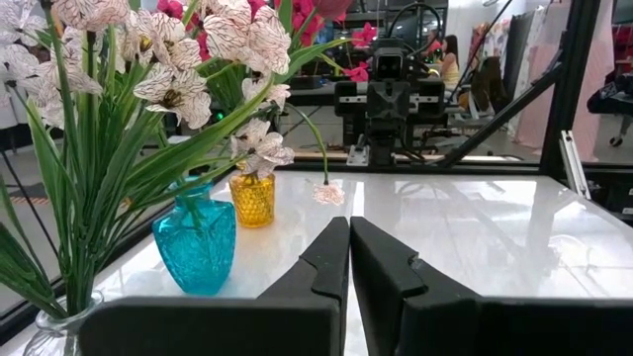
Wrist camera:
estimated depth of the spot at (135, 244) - 18.2 inches
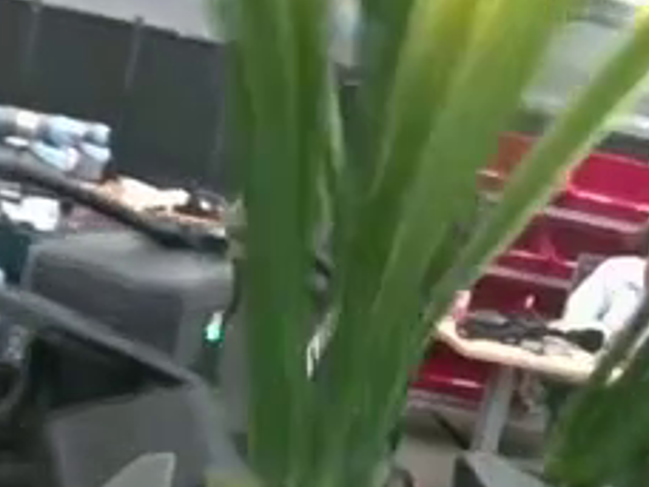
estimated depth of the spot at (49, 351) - 10.1 inches
